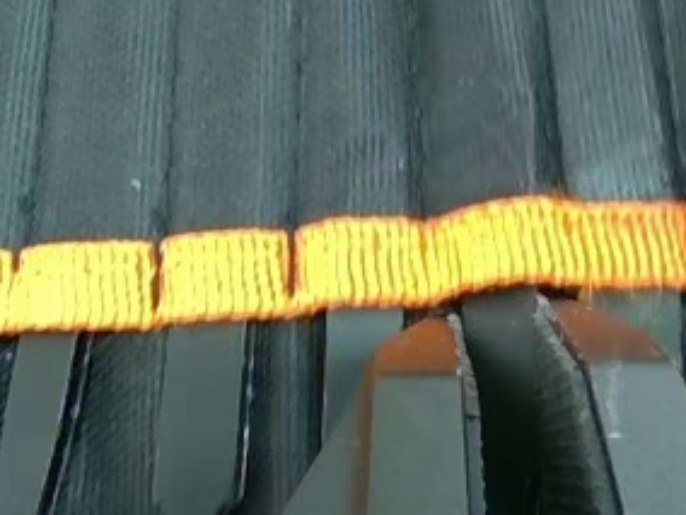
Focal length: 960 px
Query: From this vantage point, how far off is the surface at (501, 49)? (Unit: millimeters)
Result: 112
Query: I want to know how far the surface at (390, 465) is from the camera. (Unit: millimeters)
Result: 68
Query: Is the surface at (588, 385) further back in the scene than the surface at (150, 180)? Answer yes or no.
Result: no
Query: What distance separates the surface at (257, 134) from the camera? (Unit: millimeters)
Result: 113
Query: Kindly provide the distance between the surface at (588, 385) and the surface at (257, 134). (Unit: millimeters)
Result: 54
